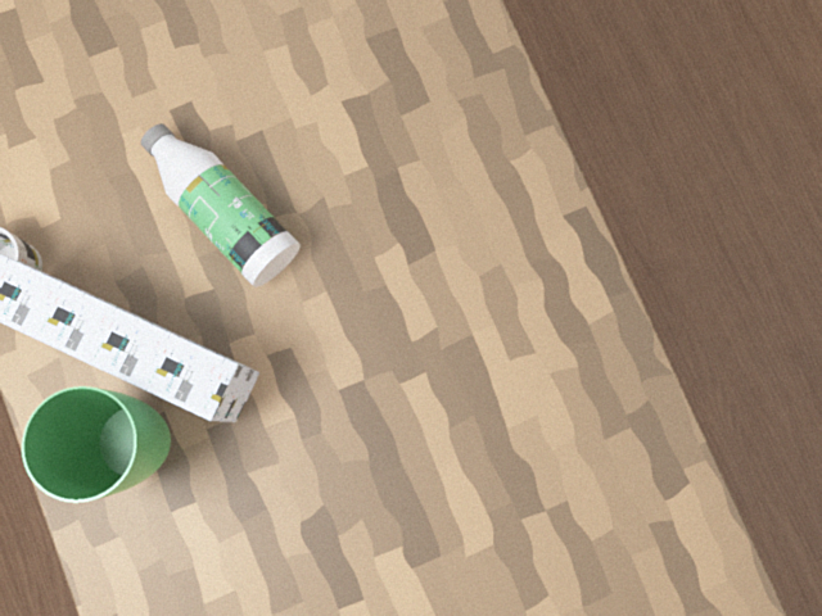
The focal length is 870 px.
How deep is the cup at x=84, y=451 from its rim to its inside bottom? approx. 13.4 centimeters
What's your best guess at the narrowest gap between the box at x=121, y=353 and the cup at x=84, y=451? approx. 1.1 centimeters
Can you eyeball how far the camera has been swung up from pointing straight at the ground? approx. 8 deg
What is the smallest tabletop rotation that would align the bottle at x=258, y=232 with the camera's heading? approx. 42 deg
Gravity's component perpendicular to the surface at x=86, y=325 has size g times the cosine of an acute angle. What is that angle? approx. 0 deg
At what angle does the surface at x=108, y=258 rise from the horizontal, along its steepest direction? approx. 0 deg
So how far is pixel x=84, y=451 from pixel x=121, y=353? approx. 12.1 centimeters
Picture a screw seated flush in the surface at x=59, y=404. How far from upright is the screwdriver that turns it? approx. 89 deg
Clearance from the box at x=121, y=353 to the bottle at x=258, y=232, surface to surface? approx. 7.0 centimeters
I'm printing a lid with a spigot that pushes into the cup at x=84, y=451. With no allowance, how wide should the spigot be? approx. 8.7 centimeters
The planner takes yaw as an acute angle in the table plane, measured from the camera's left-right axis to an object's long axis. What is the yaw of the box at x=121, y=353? approx. 25 deg
